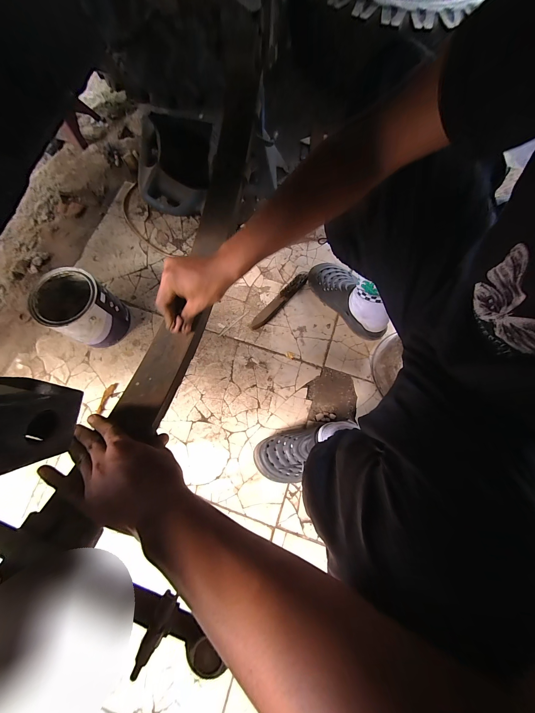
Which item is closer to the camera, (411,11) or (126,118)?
(411,11)

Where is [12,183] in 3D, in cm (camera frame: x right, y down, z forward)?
(-35.6, -24.2, 34.4)

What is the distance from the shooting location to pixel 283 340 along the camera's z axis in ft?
2.282

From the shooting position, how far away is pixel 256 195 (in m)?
0.837

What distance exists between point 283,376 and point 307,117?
3.242 feet

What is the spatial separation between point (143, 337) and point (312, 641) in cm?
70.4

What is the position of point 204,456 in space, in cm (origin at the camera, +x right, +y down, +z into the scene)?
(-15.7, 25.0, 61.8)

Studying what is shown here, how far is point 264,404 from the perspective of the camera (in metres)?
0.652

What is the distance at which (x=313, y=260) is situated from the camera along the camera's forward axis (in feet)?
2.507

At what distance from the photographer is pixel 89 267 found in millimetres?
747

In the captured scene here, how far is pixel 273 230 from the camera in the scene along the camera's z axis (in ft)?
1.170

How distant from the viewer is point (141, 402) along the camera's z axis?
1.178 ft

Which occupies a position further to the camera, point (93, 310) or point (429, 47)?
point (429, 47)

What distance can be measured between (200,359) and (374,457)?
0.514 meters

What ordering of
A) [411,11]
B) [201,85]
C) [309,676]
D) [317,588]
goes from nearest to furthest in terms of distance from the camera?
[309,676] → [317,588] → [411,11] → [201,85]

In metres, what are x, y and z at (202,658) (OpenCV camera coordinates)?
(-0.053, 0.245, 0.200)

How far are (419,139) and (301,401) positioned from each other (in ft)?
1.744

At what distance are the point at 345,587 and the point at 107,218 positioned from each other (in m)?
1.037

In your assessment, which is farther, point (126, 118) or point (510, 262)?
point (126, 118)

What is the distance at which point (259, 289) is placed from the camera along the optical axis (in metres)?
0.738

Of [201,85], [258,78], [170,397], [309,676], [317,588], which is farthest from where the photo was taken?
[201,85]

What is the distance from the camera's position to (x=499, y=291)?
0.243 metres

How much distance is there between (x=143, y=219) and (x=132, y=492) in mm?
829
